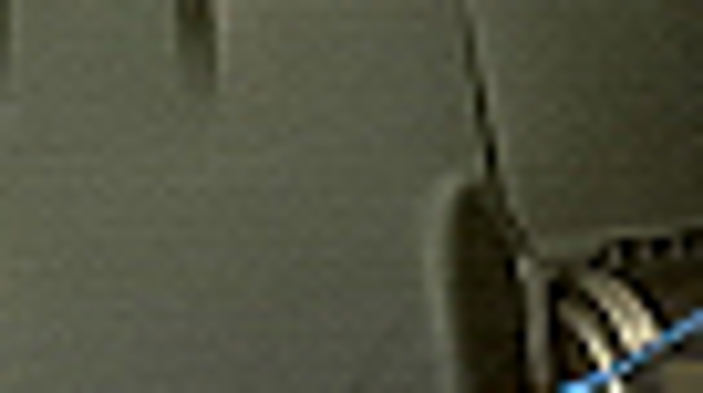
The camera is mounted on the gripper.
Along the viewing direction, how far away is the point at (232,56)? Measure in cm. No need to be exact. 46 cm
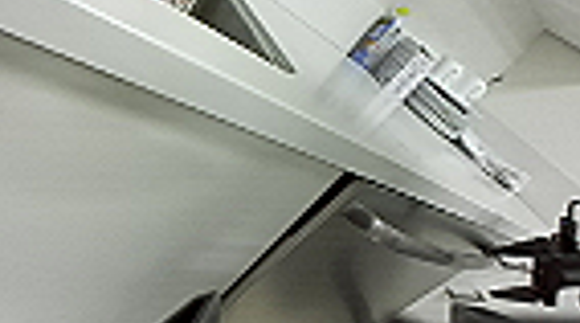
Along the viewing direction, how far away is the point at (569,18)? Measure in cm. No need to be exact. 115 cm
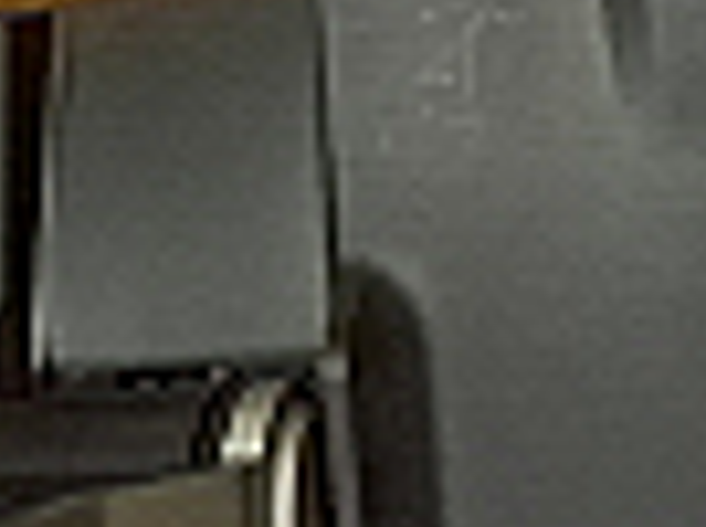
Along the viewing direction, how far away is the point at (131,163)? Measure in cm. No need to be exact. 53 cm
